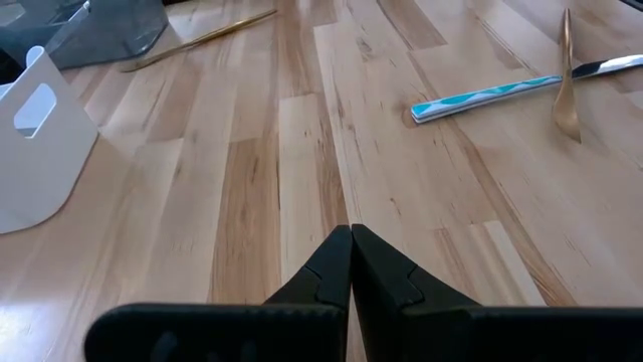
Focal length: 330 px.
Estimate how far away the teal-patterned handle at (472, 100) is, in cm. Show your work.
Real span ≈ 12.2 cm
Edge pixels: (413, 115), (561, 78)
Span in pixels = √((561 − 413)² + (115 − 78)²) = 153 px
Depth = focal length × real span / span in pixels = 330 × 12.2 / 153 = 26.3 cm
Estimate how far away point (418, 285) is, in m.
0.065
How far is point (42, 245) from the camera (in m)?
0.227
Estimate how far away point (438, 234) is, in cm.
18.5
